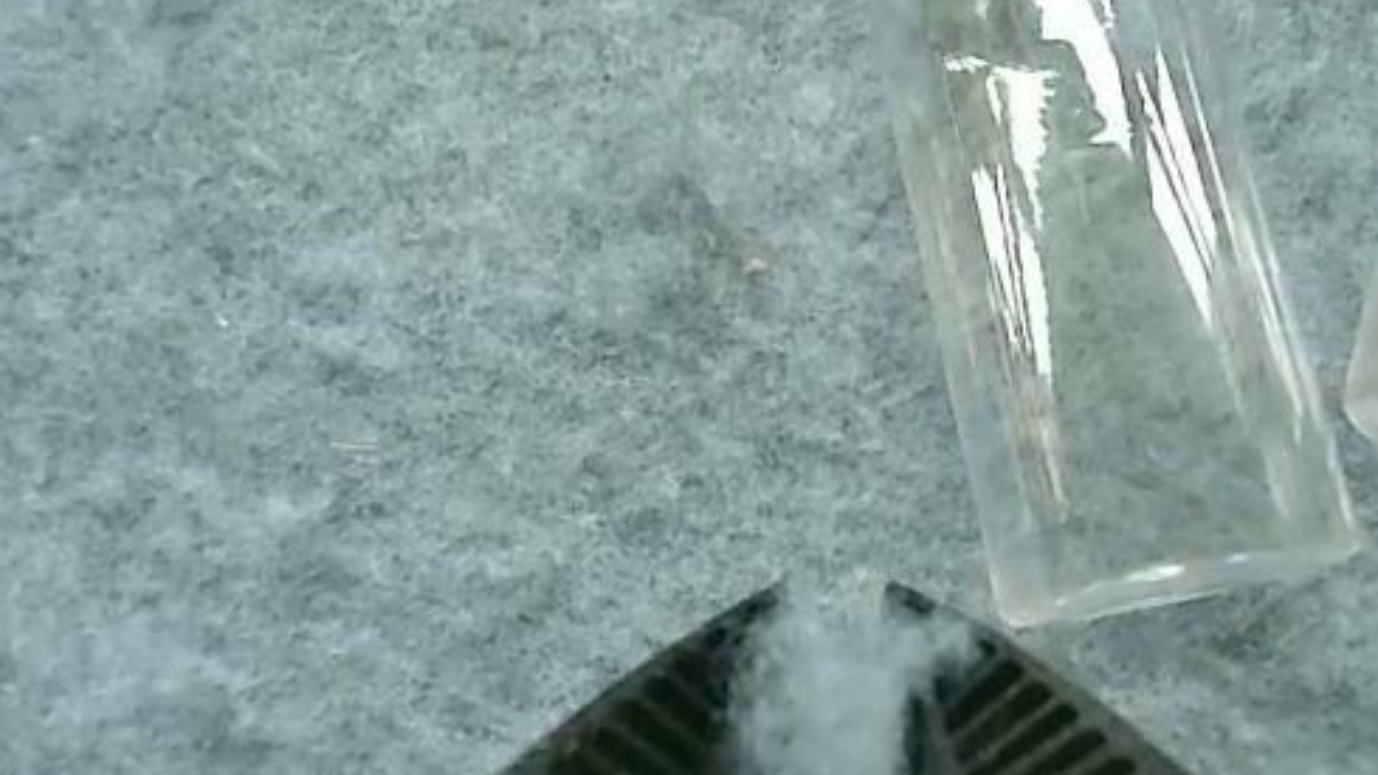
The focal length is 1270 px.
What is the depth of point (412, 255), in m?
0.18
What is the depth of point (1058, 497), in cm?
17.1
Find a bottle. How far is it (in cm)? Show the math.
Location: (1134, 390)
Endpoints: (910, 213), (1235, 142)
Span in pixels = √((1235 - 910)² + (213 - 142)²) = 333 px
Physical span ≈ 4.8 cm
Depth = focal length · physical span / span in pixels = 1270 · 4.8 / 333 = 18.3 cm
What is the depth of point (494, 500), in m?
0.17
